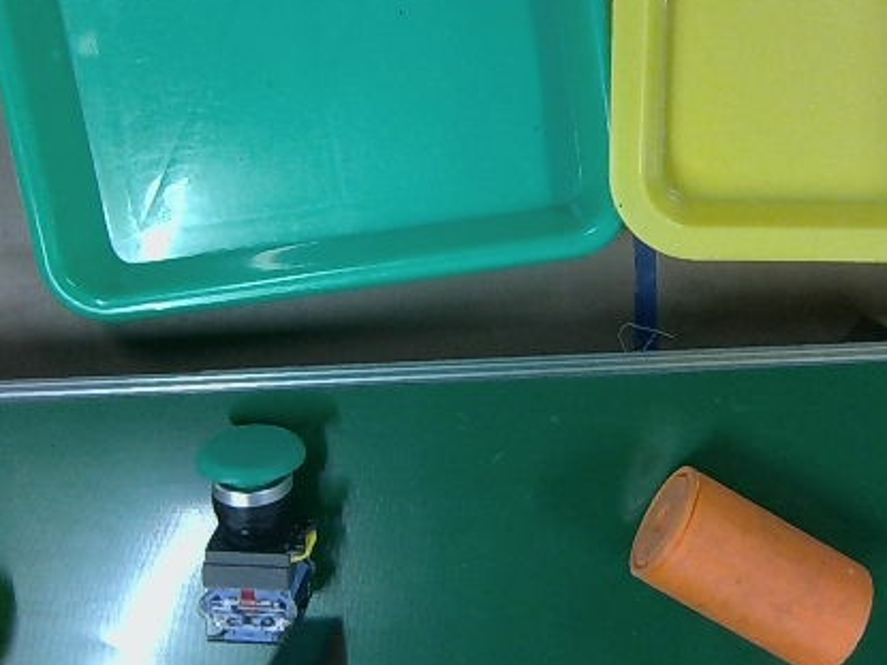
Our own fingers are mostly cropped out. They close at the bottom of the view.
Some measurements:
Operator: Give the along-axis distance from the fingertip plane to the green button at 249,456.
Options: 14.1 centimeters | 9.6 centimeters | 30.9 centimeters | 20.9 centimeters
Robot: 20.9 centimeters
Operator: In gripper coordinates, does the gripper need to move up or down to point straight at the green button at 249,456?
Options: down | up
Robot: down
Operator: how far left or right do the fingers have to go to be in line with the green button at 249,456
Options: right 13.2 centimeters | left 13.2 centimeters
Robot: left 13.2 centimeters
